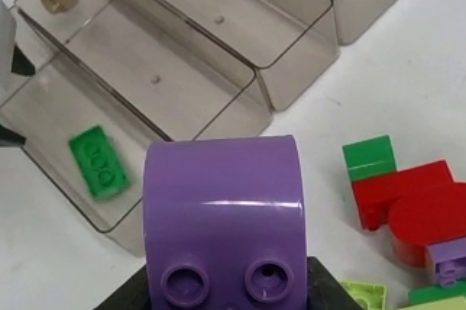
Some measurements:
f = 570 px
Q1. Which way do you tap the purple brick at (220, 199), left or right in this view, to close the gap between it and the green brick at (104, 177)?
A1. left

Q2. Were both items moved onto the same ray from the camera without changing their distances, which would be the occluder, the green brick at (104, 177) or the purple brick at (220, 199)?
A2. the purple brick

